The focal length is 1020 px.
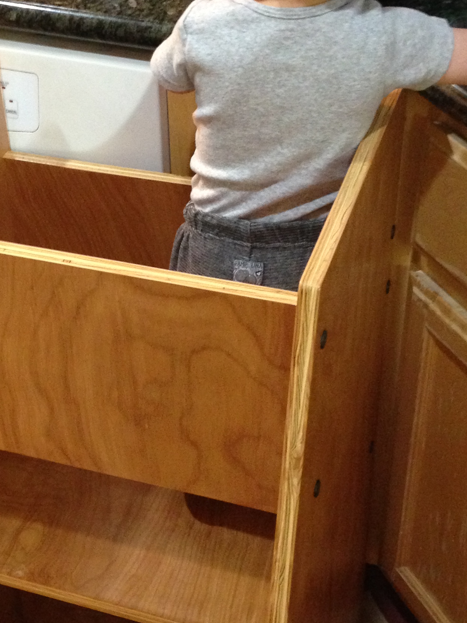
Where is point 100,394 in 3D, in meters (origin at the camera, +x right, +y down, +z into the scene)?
(-0.12, 0.07, 0.91)

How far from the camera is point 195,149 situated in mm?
1048

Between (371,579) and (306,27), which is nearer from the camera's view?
(306,27)

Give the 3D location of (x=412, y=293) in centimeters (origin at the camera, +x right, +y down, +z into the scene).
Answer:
(20, -2, 117)

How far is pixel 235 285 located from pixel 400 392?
518mm

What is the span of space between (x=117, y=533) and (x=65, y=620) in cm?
48

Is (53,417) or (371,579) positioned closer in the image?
(53,417)

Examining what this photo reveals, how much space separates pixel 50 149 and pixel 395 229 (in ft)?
1.35

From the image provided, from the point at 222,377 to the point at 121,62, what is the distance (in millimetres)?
422

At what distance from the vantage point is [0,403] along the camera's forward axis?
0.95 m

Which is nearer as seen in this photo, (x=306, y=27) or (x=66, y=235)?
(x=306, y=27)

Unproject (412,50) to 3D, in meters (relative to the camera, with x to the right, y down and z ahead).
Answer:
(0.15, -0.22, 0.88)

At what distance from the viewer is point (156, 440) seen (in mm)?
925

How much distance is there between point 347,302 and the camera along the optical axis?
0.89 metres

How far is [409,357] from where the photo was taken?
1.22 meters

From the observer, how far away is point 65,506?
1.18 meters

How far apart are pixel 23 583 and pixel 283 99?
59 centimetres

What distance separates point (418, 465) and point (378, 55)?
60cm

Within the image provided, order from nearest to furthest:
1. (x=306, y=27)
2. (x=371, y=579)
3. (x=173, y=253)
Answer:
1. (x=306, y=27)
2. (x=173, y=253)
3. (x=371, y=579)

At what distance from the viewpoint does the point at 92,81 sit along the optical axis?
1119mm

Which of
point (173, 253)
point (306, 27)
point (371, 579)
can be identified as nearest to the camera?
point (306, 27)

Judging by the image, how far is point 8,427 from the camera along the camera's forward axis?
0.97 m

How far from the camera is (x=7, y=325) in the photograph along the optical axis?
88 cm
